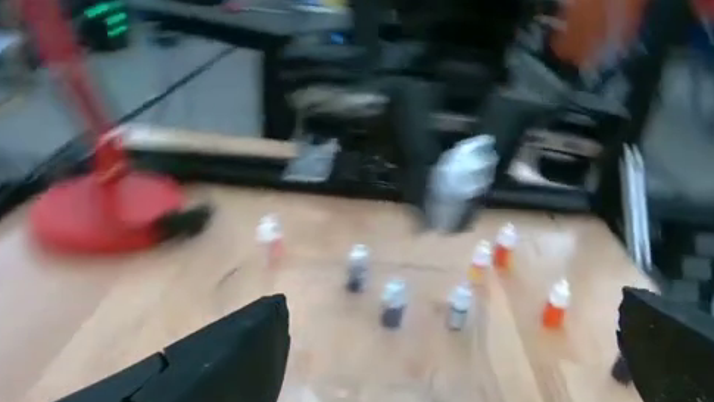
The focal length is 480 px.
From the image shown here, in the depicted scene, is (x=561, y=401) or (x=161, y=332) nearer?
(x=561, y=401)

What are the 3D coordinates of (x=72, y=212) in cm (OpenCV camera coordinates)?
(-28.4, 1.3, 51.0)

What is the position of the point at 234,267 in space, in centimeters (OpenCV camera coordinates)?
(-12.0, 6.7, 48.7)

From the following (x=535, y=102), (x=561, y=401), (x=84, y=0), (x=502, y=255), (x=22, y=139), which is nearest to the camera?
(x=535, y=102)

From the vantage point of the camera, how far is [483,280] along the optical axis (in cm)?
48.7

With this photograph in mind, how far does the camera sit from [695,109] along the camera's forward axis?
11.528 feet

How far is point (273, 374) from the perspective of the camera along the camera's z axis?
0.095 meters

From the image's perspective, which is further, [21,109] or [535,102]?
[21,109]

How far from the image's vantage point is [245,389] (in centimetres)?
8.3

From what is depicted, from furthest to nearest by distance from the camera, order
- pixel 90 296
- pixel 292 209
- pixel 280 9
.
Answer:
pixel 280 9 > pixel 292 209 > pixel 90 296

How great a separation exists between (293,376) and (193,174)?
357mm

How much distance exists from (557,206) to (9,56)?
13.063ft

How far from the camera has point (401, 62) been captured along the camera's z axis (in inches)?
10.18

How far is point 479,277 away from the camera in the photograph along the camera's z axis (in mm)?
491

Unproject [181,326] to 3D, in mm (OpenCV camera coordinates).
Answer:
(-145, 105, 411)

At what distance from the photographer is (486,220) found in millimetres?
599

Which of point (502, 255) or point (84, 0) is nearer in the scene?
point (502, 255)

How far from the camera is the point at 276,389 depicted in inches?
3.80

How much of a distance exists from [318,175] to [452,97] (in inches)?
16.07

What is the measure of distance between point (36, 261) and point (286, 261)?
23.1 cm

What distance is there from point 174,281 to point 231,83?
10.319ft

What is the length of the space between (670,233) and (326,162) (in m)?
0.486

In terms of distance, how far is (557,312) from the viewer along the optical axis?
16.93 inches
